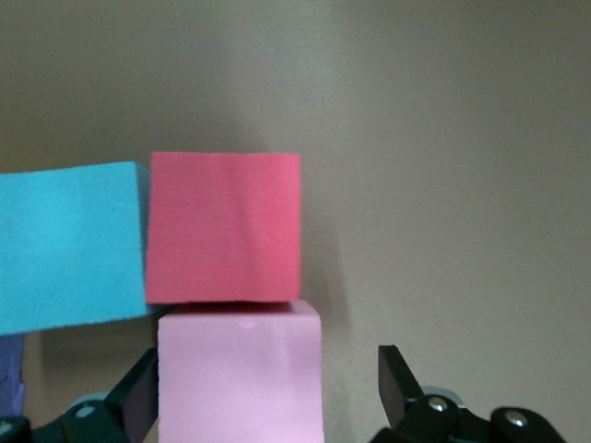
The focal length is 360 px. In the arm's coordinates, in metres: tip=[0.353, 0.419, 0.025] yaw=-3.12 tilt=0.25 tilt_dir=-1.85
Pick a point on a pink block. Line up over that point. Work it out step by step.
Pink block: pixel (238, 369)
Going straight down, the gripper lands at: (274, 352)
Offset right in the image ~ -0.014 m
Offset up in the image ~ 0.002 m
Image right, in the arm's axes = (cos(yaw), sin(yaw)) = (cos(-3.12), sin(-3.12)) = (-1.000, -0.022)
Image up, in the arm's axes = (-sin(yaw), cos(yaw)) = (0.022, -1.000)
Move = offset right * image right + offset up * image up = -0.014 * (-1.000, -0.022) + 0.002 * (0.022, -1.000) = (0.014, -0.002) m
Goal = tip + move = (0.353, 0.419) + (0.014, -0.002) = (0.367, 0.417) m
Length of the move = sqrt(0.014**2 + (-0.002)**2) = 0.014 m
Lined up to begin with (within 0.02 m)? 0.014 < 0.02, so yes
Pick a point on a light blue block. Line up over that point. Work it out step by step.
Light blue block: pixel (72, 223)
Going straight down, the gripper lands at: (274, 352)
Offset right in the image ~ -0.077 m
Offset up in the image ~ 0.056 m
Image right, in the arm's axes = (cos(yaw), sin(yaw)) = (cos(-3.12), sin(-3.12)) = (-1.000, -0.022)
Image up, in the arm's axes = (-sin(yaw), cos(yaw)) = (0.022, -1.000)
Move = offset right * image right + offset up * image up = -0.077 * (-1.000, -0.022) + 0.056 * (0.022, -1.000) = (0.078, -0.054) m
Goal = tip + move = (0.353, 0.419) + (0.078, -0.054) = (0.431, 0.365) m
Length of the move = sqrt(0.078**2 + (-0.054)**2) = 0.095 m
Lined up to begin with (within 0.02 m)? 0.095 >= 0.02, so no
